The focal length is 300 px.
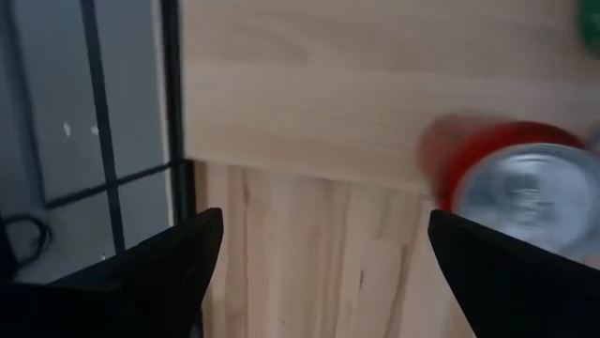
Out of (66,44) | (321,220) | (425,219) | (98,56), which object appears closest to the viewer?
(425,219)

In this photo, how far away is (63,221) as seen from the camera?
1588 mm

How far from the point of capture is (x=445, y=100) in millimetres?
226

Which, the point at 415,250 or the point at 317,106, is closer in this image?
the point at 317,106

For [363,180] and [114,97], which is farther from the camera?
[114,97]

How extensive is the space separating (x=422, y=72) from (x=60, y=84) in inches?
65.66

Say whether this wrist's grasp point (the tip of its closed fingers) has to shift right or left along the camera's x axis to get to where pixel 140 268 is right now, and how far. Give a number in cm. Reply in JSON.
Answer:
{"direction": "left", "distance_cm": 4.4}

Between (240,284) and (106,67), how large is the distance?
3.857 ft

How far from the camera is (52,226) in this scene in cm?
162.2

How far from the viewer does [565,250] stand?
8.93 inches

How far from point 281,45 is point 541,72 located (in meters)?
0.19

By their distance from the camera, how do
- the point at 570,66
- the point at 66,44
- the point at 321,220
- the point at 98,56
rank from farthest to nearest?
the point at 66,44 → the point at 98,56 → the point at 321,220 → the point at 570,66

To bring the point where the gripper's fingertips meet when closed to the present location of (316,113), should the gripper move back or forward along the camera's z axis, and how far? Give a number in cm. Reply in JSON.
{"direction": "forward", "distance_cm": 14.2}

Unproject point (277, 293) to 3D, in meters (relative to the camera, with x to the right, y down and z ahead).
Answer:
(-0.029, 0.144, 0.358)

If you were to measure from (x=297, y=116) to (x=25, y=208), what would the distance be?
2046 millimetres

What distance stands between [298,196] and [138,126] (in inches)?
44.14

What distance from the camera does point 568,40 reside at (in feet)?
0.65

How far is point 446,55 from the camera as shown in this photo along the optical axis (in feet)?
0.72

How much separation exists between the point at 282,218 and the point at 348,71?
0.557 feet

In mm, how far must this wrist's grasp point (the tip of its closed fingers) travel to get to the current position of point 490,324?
54

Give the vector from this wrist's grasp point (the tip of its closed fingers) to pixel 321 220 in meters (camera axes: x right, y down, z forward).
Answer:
(0.010, 0.032, 0.212)

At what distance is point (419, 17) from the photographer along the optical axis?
0.22 meters

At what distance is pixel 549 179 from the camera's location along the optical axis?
21.4cm

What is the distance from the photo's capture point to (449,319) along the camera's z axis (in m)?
0.31

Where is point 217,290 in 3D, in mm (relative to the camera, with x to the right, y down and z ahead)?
(-106, 149, 380)

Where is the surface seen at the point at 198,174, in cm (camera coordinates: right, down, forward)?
(-11.8, 0.3, 34.5)

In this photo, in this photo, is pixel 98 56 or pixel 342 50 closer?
pixel 342 50
